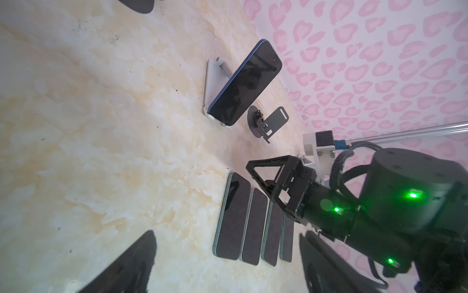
**What is the Euclidean distance from the gripper fingertips to the blue-edged phone at column 260, row 66 (cm)?**
26.2 centimeters

**Is the white stand at column 218, row 70 on the left or right of the gripper as seen in the photo?**
left

**Quick one: depth of the white stand at column 218, row 70 (cm)?**
35.8 centimeters

